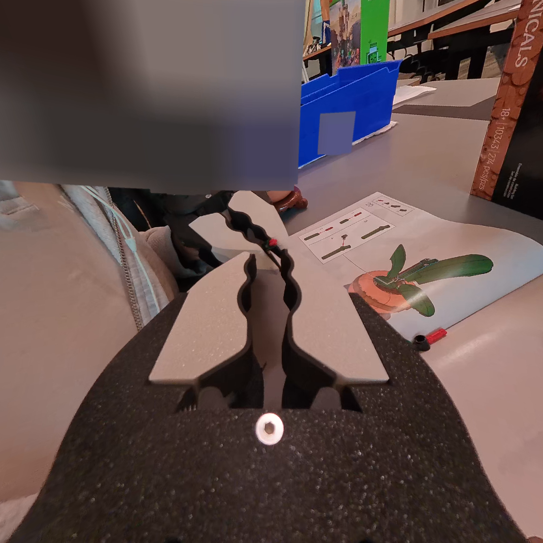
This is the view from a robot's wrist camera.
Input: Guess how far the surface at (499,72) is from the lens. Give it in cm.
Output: It's 248.7 centimetres away.
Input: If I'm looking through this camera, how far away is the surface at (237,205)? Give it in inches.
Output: Roughly 7.9 inches.
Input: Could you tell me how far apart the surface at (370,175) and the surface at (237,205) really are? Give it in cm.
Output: Looks like 26.8 centimetres.
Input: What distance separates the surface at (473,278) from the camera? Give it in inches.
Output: Around 6.9 inches.
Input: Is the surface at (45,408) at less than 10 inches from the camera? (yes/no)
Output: yes
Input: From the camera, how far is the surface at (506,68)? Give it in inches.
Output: I'd estimate 7.4 inches.
